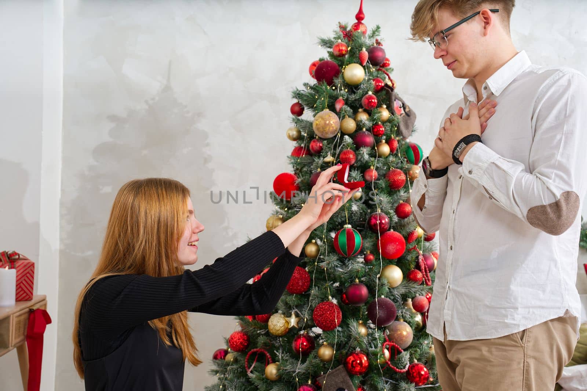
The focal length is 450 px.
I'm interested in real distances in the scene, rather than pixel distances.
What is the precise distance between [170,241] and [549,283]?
93cm

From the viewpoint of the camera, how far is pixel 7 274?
76.0 inches

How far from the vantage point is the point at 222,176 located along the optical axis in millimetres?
2850

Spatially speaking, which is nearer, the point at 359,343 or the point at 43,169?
the point at 359,343

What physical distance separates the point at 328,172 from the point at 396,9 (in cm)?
219

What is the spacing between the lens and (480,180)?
39.8 inches

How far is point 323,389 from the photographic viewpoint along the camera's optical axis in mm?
1675

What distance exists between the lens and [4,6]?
2.38 meters

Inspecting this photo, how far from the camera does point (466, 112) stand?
4.21 ft

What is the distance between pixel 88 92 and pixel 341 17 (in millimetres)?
1664

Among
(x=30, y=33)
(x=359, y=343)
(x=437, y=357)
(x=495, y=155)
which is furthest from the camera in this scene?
(x=30, y=33)

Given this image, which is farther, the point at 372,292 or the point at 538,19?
the point at 538,19

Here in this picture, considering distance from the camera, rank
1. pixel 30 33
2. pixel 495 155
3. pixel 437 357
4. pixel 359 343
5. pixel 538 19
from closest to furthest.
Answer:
pixel 495 155 → pixel 437 357 → pixel 359 343 → pixel 30 33 → pixel 538 19

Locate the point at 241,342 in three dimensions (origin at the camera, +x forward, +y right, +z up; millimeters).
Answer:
(1909, -221, -621)

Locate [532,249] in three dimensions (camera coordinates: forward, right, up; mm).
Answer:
(1002, 528, -119)

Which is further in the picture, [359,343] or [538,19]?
[538,19]

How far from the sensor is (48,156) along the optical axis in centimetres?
266

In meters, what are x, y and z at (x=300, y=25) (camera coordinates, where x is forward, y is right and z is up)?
(2.93, 0.04, 1.10)

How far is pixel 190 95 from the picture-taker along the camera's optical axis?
112 inches

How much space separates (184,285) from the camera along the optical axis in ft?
3.52

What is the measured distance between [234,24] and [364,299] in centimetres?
203

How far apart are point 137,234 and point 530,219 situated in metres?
0.95

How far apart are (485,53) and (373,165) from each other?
0.76m
